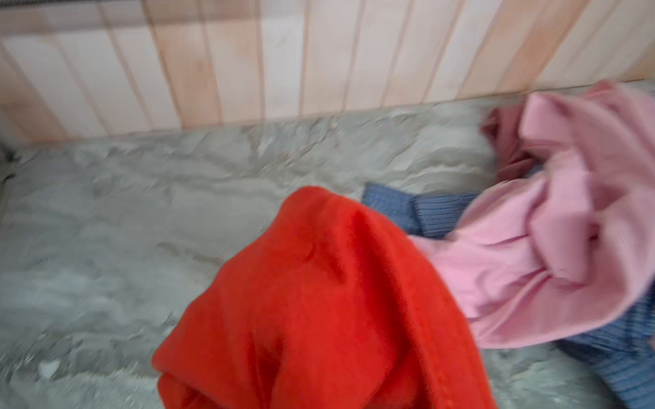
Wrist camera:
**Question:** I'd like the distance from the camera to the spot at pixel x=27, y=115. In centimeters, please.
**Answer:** 42.3 centimeters

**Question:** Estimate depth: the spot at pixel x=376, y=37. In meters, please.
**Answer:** 0.470 meters

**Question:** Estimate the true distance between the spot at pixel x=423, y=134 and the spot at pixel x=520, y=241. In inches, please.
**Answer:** 8.1 inches

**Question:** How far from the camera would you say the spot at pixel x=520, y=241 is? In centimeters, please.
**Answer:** 39.4 centimeters

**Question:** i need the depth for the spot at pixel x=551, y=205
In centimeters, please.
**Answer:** 37.7 centimeters

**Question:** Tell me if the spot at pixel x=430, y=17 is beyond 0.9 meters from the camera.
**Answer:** no

